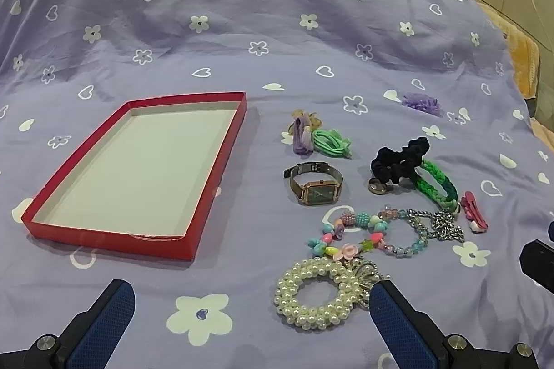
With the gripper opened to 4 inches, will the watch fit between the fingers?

Yes

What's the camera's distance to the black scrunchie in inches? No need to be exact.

11 inches

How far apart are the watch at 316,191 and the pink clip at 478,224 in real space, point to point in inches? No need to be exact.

7 inches

